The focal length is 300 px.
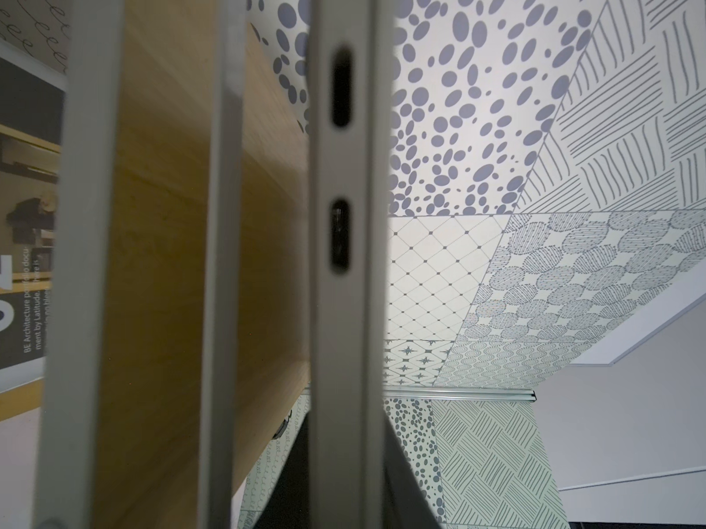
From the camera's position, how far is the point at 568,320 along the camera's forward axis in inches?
26.28

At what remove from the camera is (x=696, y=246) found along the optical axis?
48.0 cm

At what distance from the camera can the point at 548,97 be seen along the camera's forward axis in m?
0.322

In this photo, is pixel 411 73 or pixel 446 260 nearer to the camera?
pixel 411 73

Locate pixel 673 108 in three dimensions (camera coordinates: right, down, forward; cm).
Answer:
(34.7, -15.9, 32.7)

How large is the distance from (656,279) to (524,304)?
213 millimetres

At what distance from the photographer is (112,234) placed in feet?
0.210

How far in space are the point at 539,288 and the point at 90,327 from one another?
0.669 m

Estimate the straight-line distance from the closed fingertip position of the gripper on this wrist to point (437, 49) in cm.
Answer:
32.4

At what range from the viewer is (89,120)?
62 mm

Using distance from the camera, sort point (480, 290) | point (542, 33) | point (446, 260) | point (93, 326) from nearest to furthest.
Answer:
point (93, 326) → point (542, 33) → point (446, 260) → point (480, 290)

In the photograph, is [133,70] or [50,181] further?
[50,181]

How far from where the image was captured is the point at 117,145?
6.5 centimetres

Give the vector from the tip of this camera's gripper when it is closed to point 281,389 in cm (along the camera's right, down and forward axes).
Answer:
(-4.3, 2.6, 9.4)

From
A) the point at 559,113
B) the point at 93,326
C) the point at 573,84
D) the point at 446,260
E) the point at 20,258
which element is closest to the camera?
the point at 93,326

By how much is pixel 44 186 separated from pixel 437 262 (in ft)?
1.628

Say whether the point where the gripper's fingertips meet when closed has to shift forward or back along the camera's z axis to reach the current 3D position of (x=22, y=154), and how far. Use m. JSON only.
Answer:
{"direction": "forward", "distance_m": 0.059}

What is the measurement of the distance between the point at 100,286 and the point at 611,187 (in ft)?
1.761

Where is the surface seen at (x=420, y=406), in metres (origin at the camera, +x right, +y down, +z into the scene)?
(0.238, 0.469, 1.067)

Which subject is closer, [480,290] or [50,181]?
[50,181]

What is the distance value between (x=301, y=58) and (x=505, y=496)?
3.770 feet

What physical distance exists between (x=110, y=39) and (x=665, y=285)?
80.3 centimetres

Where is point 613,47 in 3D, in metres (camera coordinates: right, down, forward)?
(0.248, -0.194, 0.285)

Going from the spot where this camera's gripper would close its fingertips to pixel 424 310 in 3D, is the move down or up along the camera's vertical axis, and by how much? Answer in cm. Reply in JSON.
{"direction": "down", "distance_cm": 4.7}

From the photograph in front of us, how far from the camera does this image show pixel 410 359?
88.3 centimetres

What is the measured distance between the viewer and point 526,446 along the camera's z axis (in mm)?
972

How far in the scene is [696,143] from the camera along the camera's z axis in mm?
355
